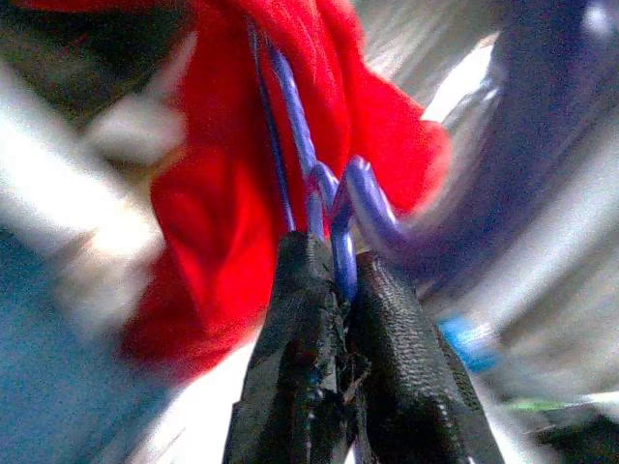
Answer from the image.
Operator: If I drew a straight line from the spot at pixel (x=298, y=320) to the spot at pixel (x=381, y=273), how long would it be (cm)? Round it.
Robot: A straight line from the spot at pixel (x=298, y=320) to the spot at pixel (x=381, y=273) would be 2 centimetres long.
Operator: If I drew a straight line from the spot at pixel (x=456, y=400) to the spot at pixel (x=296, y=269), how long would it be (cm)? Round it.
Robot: A straight line from the spot at pixel (x=456, y=400) to the spot at pixel (x=296, y=269) would be 3 centimetres long.
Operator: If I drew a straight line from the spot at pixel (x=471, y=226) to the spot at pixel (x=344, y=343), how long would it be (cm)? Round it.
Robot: A straight line from the spot at pixel (x=471, y=226) to the spot at pixel (x=344, y=343) would be 3 centimetres long.
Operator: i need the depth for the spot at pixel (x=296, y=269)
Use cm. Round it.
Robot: The camera sees the spot at pixel (x=296, y=269) at a depth of 7 centimetres.
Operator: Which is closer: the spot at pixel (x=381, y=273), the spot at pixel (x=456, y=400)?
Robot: Looking at the spot at pixel (x=381, y=273) and the spot at pixel (x=456, y=400), what sits nearer the lens is the spot at pixel (x=456, y=400).
